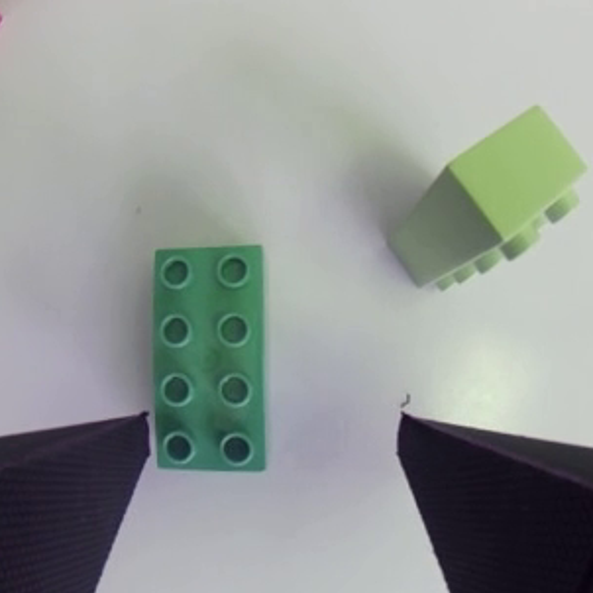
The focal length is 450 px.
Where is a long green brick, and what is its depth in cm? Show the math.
Location: (209, 358)
Edge pixels: (209, 248), (209, 470)
Span in pixels = 470 − 248 = 222 px
Actual span ≈ 6.1 cm
Depth = focal length × actual span ÷ span in pixels = 450 × 6.1 ÷ 222 = 12.4 cm
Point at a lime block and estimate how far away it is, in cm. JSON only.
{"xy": [489, 197], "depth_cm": 7.8}
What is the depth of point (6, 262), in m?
0.146
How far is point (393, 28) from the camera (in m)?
0.150
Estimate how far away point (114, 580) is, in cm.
13.3
